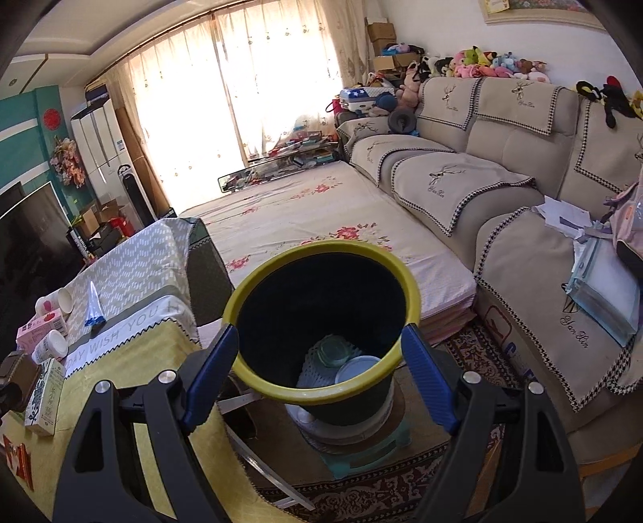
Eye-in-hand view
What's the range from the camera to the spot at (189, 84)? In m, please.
~1.84 meters.
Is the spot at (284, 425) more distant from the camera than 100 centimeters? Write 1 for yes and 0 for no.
0
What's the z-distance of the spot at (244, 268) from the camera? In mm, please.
~1202 millimeters.
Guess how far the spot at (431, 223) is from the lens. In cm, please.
~104 centimeters.
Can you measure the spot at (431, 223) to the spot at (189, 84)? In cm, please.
~268 centimeters.
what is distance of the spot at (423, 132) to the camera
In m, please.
~1.64 meters.
